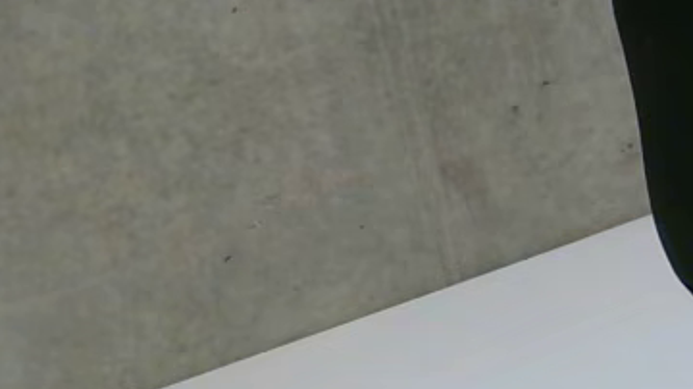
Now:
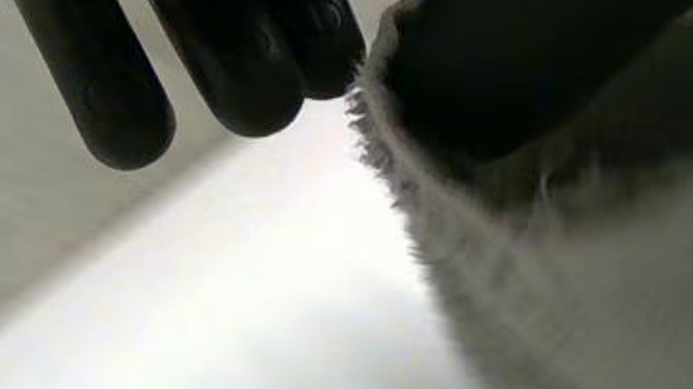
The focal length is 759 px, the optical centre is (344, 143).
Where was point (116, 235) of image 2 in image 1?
[385, 303]
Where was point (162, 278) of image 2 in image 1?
[420, 353]
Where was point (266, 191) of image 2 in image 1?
[505, 318]
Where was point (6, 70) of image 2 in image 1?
[357, 173]
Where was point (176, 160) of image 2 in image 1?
[441, 265]
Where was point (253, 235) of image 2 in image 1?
[491, 349]
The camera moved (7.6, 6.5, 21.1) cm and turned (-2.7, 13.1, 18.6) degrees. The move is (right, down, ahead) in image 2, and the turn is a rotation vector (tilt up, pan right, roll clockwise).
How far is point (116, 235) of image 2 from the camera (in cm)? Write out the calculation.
Match in image 1: (385, 303)
Lens distortion: small
Without the rotation = (385, 303) rotated by (2.7, -13.1, -18.6) degrees = (257, 274)
Disparity in x = 257 − 116 = 141 px
Pixels from centre = 257 − 344 = -87 px
Depth = (focal length × move right − pixels from centre × move ahead) ÷ disparity = (759 × 7.6 − (-87) × 21.1) ÷ 141 = (5768.4 − (-1835.7)) ÷ 141 = 7604.1 ÷ 141 = 53.9 cm
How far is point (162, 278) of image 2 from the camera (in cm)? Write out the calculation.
Match in image 1: (420, 353)
Lens distortion: small
Without the rotation = (420, 353) rotated by (2.7, -13.1, -18.6) degrees = (305, 308)
Disparity in x = 305 − 162 = 143 px
Pixels from centre = 305 − 344 = -39 px
Depth = (focal length × move right − pixels from centre × move ahead) ÷ disparity = (759 × 7.6 − (-39) × 21.1) ÷ 143 = (5768.4 − (-822.9)) ÷ 143 = 6591.3 ÷ 143 = 46.1 cm
